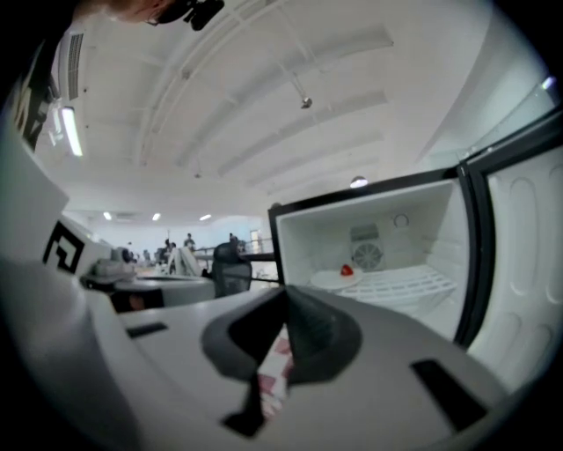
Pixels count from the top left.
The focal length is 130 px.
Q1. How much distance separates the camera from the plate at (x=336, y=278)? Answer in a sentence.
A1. The scene depth at the plate at (x=336, y=278) is 1.1 feet.

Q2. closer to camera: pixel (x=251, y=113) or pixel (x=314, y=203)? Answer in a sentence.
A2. Between pixel (x=251, y=113) and pixel (x=314, y=203), the one that comes first in depth is pixel (x=314, y=203).

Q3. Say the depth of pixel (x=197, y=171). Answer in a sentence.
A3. Along the camera's viewing axis, pixel (x=197, y=171) is 11.2 feet out.

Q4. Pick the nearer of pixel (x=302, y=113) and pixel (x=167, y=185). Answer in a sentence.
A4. Weighing pixel (x=302, y=113) against pixel (x=167, y=185) for camera distance, the nearer is pixel (x=302, y=113).

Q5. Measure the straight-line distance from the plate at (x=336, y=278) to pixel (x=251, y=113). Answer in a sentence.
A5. In the real scene, the plate at (x=336, y=278) and pixel (x=251, y=113) are separated by 10.3 feet, point to point.

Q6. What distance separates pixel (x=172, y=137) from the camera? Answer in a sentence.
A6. Pixel (x=172, y=137) is at a depth of 7.3 feet.

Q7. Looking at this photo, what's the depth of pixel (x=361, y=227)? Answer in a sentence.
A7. The camera's distance to pixel (x=361, y=227) comes out to 1.2 feet.

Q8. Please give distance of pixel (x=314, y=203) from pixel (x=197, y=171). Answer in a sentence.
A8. Measured in 3D, the distance from pixel (x=314, y=203) to pixel (x=197, y=171) is 14.4 feet.

